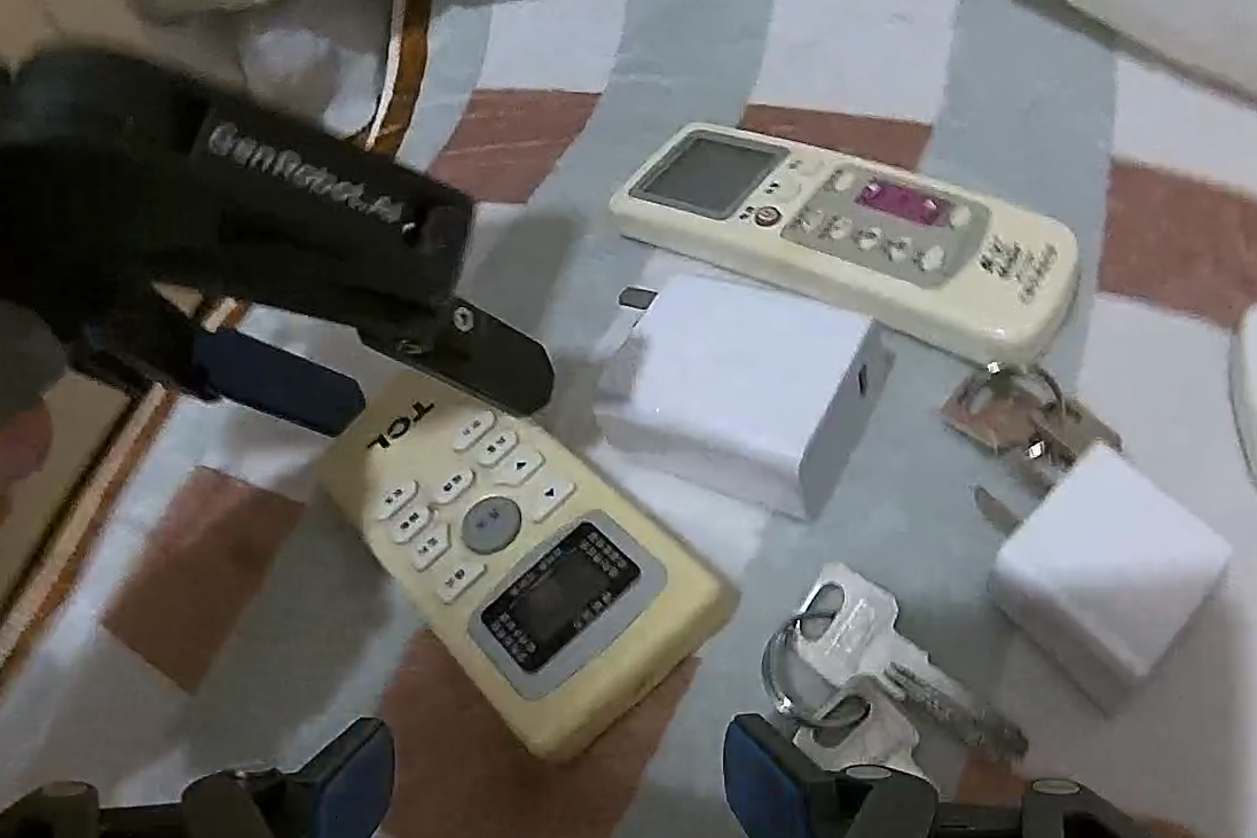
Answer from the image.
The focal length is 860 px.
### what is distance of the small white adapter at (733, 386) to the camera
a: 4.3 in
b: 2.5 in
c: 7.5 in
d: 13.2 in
c

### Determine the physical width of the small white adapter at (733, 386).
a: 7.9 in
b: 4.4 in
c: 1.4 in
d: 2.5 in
d

